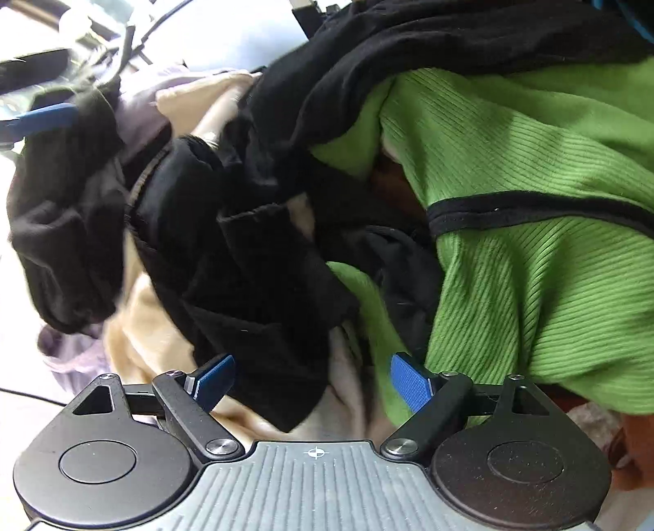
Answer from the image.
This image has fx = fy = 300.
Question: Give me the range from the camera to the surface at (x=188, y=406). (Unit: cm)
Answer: 7.2

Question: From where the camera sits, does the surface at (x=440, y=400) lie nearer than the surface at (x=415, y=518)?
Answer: nope

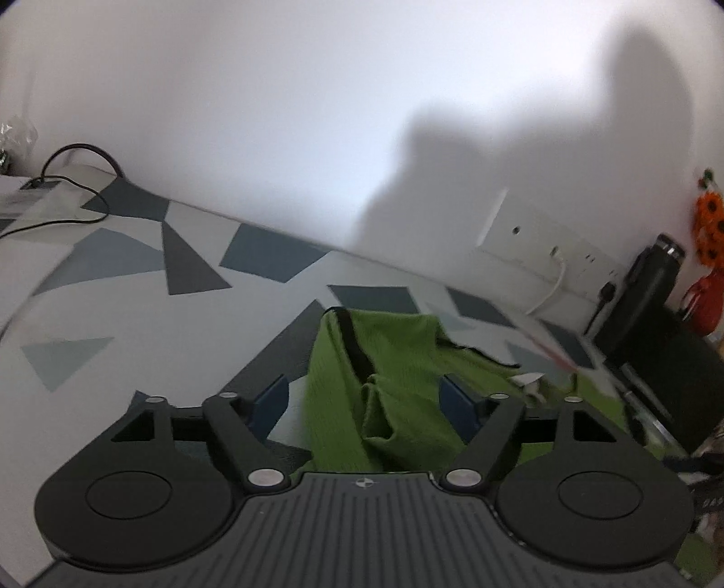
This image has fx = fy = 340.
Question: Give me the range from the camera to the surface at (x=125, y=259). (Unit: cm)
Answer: 22.8

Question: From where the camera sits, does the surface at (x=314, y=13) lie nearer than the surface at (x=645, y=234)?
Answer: yep

